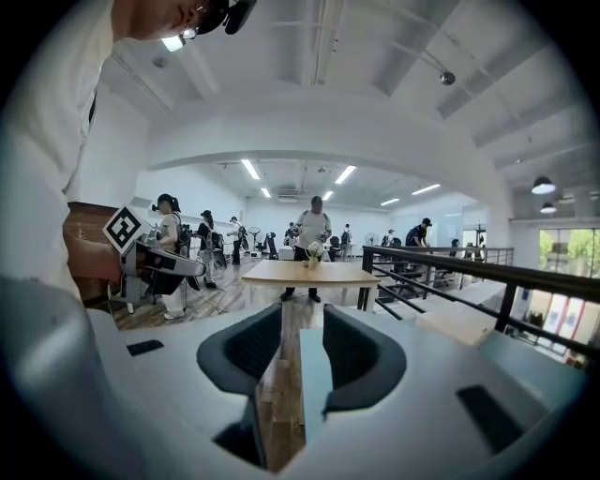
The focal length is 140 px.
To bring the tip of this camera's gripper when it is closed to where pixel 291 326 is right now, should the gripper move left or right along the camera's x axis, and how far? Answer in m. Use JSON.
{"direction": "left", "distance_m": 0.124}

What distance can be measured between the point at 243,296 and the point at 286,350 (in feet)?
4.48

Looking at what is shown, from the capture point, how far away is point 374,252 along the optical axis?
1.50 metres

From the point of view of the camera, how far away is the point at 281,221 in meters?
5.29

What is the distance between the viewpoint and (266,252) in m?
5.38

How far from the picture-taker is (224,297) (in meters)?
2.08

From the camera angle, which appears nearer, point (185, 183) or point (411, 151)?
point (411, 151)

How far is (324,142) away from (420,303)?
278.7 cm

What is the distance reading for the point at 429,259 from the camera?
75.3cm

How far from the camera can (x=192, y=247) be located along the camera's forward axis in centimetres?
321.6

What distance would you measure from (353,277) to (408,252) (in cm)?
50.6

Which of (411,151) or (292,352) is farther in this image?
(411,151)

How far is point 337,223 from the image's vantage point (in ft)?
17.45

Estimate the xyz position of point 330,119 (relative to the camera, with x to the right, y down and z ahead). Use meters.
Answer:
(0.379, -1.557, 1.564)

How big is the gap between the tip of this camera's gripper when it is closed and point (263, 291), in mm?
2693

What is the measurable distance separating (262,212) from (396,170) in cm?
456.1

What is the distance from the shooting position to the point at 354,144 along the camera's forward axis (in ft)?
5.25

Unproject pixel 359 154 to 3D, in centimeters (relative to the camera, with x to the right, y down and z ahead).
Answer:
(74.2, -105.4, 161.0)

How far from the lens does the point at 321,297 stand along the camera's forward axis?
2366 millimetres

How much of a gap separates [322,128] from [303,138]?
12.08 inches

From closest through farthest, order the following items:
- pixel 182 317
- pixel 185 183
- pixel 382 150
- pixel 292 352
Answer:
pixel 292 352 < pixel 182 317 < pixel 382 150 < pixel 185 183

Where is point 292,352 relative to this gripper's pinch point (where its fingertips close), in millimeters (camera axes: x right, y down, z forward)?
(-88, 1040, 1000)

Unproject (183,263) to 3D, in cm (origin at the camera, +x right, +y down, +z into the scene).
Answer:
(-20.8, 5.0, 20.3)

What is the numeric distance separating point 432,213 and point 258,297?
5895 mm

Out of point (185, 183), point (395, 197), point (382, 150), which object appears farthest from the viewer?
point (395, 197)

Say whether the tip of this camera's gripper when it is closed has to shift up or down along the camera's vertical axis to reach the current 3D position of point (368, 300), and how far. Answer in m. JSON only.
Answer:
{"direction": "down", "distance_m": 0.542}

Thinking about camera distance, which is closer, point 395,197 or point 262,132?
point 262,132
